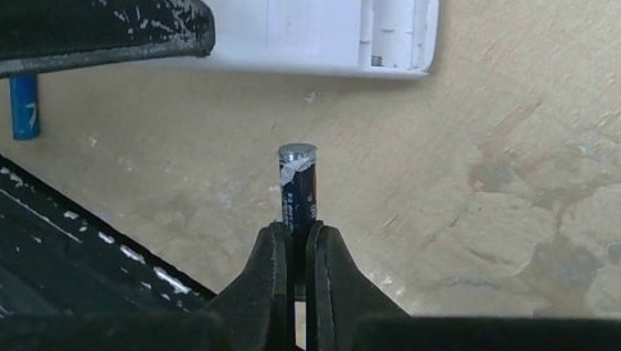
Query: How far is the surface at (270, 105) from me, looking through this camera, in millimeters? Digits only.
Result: 236
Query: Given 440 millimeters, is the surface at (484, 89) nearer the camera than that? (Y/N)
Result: Y
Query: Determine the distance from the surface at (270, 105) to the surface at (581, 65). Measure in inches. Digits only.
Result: 4.9
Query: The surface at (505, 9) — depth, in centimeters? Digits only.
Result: 21.2
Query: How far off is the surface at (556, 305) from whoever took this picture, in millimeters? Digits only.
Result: 222
